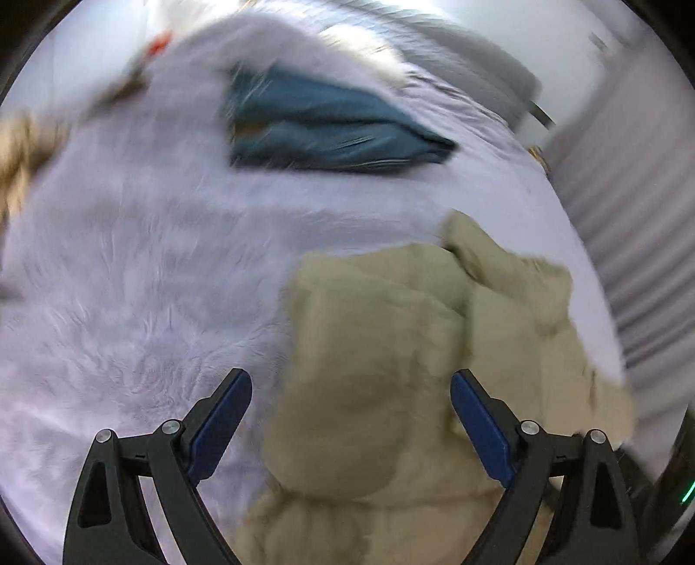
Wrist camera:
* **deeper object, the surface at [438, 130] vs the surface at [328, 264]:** surface at [438, 130]
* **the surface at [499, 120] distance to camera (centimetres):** 91.3
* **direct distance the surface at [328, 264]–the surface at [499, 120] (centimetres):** 130.3
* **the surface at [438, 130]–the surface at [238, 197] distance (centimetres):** 67.3
